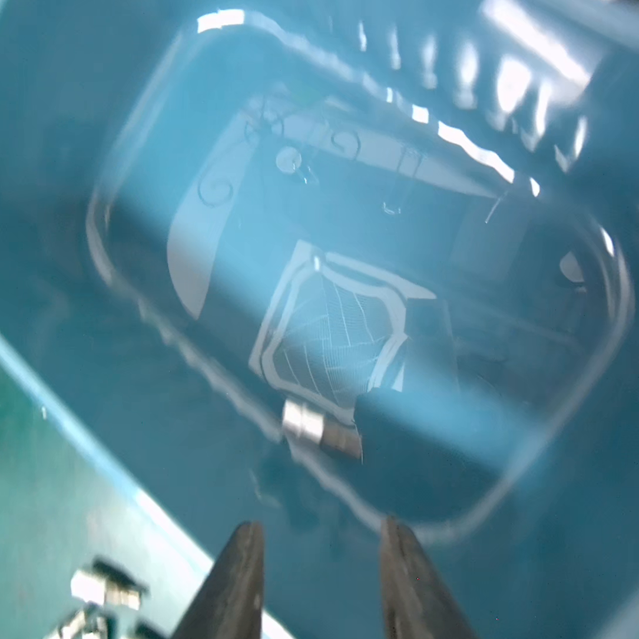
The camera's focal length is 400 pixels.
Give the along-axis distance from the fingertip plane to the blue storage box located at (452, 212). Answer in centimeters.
9.7 cm
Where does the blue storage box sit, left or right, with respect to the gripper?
Right
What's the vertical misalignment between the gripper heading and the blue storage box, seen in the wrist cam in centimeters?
Up: 5.5 cm
